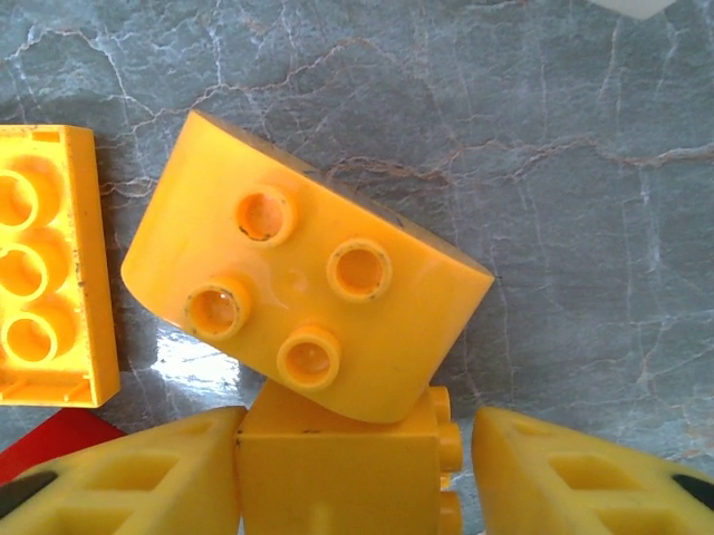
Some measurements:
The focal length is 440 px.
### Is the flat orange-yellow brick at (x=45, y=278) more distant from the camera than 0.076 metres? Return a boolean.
true

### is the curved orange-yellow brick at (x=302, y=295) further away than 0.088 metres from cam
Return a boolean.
false

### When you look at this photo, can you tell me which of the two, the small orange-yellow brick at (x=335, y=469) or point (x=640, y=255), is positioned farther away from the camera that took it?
point (x=640, y=255)

